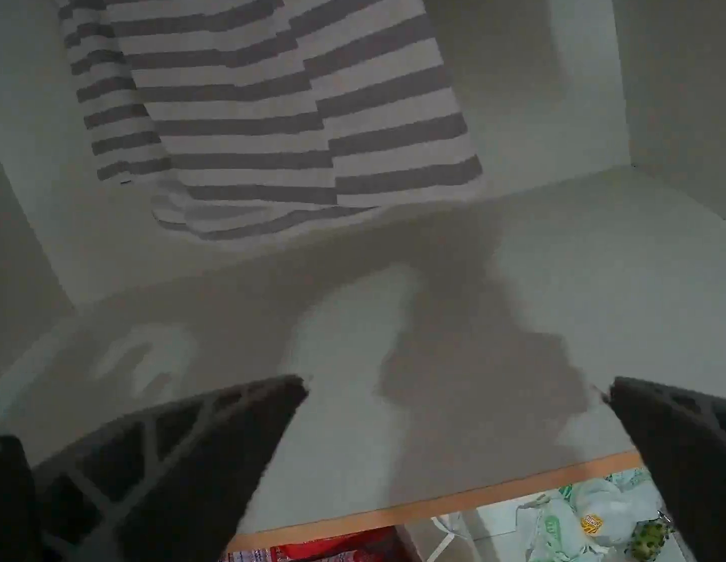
Distance of pixel (218, 146) from the lens?
A. 7.4 in B. 17.1 in C. 11.2 in
B.
Distance of pixel (472, 378) from the lens?
A. 8.3 in B. 14.7 in
B.
Distance of pixel (133, 192) from the lens?
A. 30.6 in B. 56.3 in
A.
Distance of pixel (639, 238) from the lens?
A. 34.3 in B. 18.7 in
B.
Distance of pixel (504, 397) from the lens?
A. 13.5 in B. 6.9 in
A.
